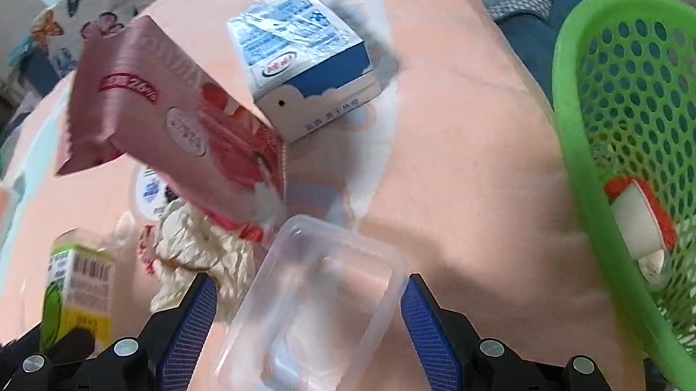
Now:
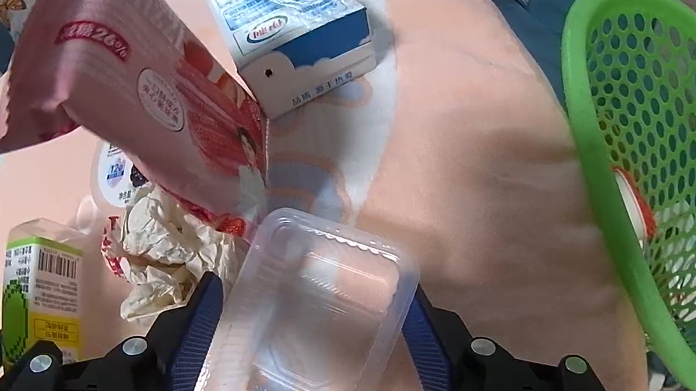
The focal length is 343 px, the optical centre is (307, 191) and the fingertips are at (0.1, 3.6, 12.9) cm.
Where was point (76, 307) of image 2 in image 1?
[107, 305]
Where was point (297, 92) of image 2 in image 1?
[309, 119]
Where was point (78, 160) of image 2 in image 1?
[118, 180]
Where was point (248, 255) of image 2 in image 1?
[265, 259]
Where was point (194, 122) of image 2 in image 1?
[214, 148]
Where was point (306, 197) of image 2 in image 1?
[320, 210]
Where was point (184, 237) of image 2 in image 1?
[210, 245]
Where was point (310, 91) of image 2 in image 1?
[321, 117]
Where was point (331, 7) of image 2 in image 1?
[334, 42]
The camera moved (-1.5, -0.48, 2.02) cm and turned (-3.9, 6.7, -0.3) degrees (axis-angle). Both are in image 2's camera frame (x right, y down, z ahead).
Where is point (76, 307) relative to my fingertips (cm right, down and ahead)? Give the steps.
Match in image 1: (107, 305)
Lens distortion: too large to triangulate
Depth by eye ≈ 15.6 cm
Right of the camera ≈ -13.3 cm
Down from the camera ≈ 6.7 cm
Offset = (right, down, depth) - fingertips = (-13.3, 6.7, 15.6) - (0.1, 3.6, 12.9) = (-13.4, 3.1, 2.7) cm
Between the fingers? no
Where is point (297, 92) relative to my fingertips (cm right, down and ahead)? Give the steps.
Match in image 1: (309, 119)
Lens distortion: small
Without the rotation = (309, 119) rotated by (3.9, -6.7, 0.3) degrees = (269, 94)
Parallax in x = 269 - 297 = -28 px
Pixels from centre = 269 - 307 = -38 px
Depth = (focal length * move right - pixels from centre * move ahead) / parallax = (343 * (-1.5) - (-38) * 2.02) / (-28) = (-514.5 - (-76.76)) / (-28) = -437.74 / (-28) = 15.6 cm
Right of the camera ≈ -0.5 cm
Down from the camera ≈ -4.7 cm
Offset = (right, down, depth) - fingertips = (-0.5, -4.7, 15.6) - (0.1, 3.6, 12.9) = (-0.6, -8.3, 2.7) cm
Between the fingers? no
